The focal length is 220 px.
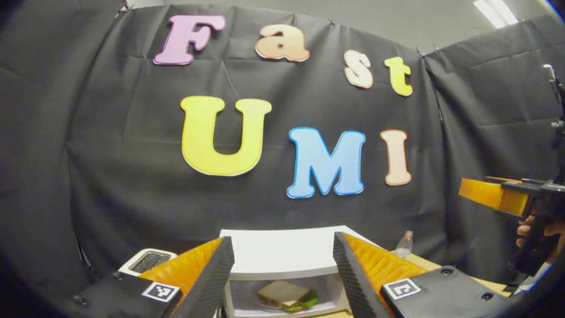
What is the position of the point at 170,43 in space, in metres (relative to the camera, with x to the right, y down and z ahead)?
(-0.521, -0.589, 0.732)

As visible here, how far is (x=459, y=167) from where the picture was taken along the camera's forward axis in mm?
874

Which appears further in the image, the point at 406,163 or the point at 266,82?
the point at 406,163

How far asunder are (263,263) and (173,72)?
0.845 m

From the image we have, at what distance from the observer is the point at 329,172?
883 millimetres

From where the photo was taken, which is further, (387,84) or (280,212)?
(387,84)

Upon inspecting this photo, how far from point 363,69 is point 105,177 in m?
1.348

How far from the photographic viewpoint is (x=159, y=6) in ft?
2.330

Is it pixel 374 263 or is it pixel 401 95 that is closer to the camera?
pixel 374 263

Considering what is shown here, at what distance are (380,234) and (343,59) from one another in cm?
105.2

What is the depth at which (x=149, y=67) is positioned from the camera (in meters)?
0.691

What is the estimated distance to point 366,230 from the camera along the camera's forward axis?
89.8 cm

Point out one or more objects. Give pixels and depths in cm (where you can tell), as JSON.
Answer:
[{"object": "white toaster", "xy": [148, 260], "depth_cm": 45.2}, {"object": "white microwave", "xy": [284, 254], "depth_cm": 46.6}, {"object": "clear bottle", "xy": [405, 244]}, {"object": "sandwich", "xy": [287, 295], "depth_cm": 50.6}]

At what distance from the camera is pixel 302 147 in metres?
0.855

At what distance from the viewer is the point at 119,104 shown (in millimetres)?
633

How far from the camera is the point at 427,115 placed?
1039 mm

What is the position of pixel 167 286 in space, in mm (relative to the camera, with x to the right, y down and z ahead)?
(-57, 75, 76)

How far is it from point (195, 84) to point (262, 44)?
0.386 metres
